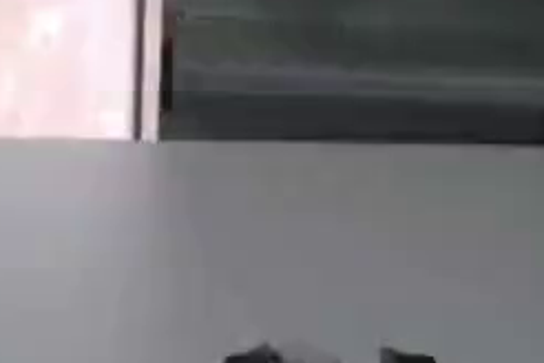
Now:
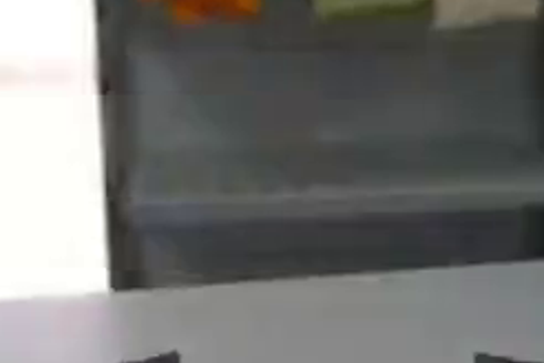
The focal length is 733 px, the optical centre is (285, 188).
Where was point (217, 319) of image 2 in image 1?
[362, 177]
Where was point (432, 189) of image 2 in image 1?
[478, 81]
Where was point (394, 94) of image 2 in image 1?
out of view
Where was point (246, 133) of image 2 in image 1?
[277, 9]
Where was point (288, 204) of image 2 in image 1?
[337, 83]
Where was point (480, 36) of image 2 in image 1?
out of view
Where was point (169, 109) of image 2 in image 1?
out of view
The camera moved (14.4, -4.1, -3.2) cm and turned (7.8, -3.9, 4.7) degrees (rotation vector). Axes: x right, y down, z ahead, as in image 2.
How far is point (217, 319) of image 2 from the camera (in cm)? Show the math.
In image 1: (362, 177)
Lens distortion: small
Without the rotation = (362, 177) rotated by (-7.8, 3.9, -4.7) degrees = (417, 269)
Disparity in x = 417 - 217 = 200 px
Pixels from centre = 417 - 285 = 132 px
Depth = (focal length * move right - pixels from centre * move ahead) / disparity = (733 * 14.4 - 132 * (-3.2)) / 200 = (10555.2 - (-422.4)) / 200 = 10977.6 / 200 = 54.9 cm
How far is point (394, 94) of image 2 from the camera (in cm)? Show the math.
In image 1: out of view, so can't triangulate
Depth ~ 153.8 cm
